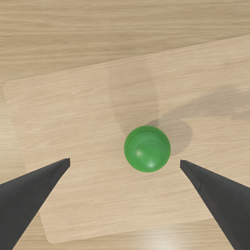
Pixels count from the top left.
the ball @ (147, 149) distance to camera:
19 centimeters
lens-to-point at (73, 145) distance:
26 centimeters
camera range to the point at (198, 1):
23 centimeters
the point at (106, 133) depth value:
26 centimeters
the point at (163, 8) camera range:
23 centimeters
the point at (54, 243)/the point at (172, 78) closer to camera:
The point at (172, 78)
